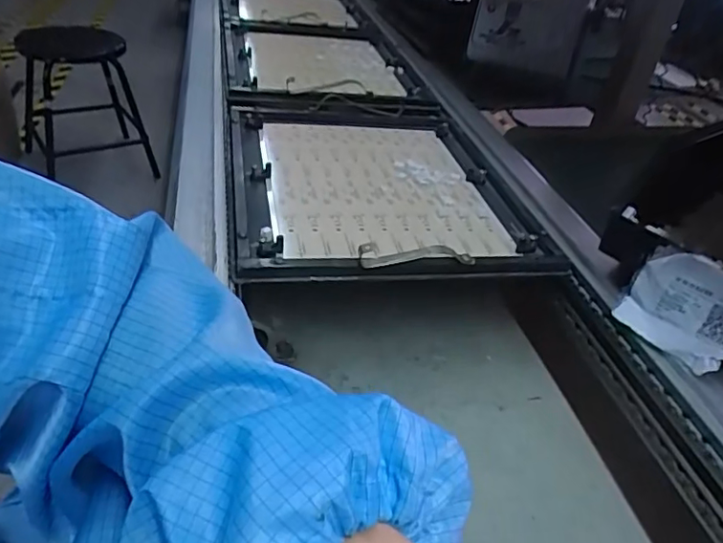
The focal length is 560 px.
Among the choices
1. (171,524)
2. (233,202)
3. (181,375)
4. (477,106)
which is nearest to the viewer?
(171,524)

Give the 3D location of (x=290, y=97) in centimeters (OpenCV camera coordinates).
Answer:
(-9.0, -22.1, 71.4)

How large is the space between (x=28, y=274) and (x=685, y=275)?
39.6cm

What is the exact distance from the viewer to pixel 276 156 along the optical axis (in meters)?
0.57

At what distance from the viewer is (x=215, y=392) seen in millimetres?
231

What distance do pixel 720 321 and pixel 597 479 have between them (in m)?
0.15

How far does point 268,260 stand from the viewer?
41.9cm

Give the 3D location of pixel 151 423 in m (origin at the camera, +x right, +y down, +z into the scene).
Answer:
(-0.081, 0.059, 0.218)

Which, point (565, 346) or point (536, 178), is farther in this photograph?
point (536, 178)

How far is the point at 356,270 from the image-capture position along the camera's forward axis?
1.405ft

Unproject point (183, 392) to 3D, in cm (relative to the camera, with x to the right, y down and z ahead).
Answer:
(-7.1, 4.8, 22.3)

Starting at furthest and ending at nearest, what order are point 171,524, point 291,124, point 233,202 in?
point 291,124 → point 233,202 → point 171,524

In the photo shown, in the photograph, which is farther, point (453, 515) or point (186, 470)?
point (453, 515)

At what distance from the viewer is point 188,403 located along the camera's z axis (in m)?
0.23

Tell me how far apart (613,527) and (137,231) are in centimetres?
37.1

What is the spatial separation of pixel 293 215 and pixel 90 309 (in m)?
0.27

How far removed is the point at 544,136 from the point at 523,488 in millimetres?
452

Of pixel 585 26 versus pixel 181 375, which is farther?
pixel 585 26

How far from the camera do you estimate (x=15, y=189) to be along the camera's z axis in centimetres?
26.0

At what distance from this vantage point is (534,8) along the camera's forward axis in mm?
748

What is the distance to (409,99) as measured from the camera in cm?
74.9

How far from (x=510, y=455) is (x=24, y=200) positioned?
1.228ft

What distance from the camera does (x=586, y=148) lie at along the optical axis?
0.72 m
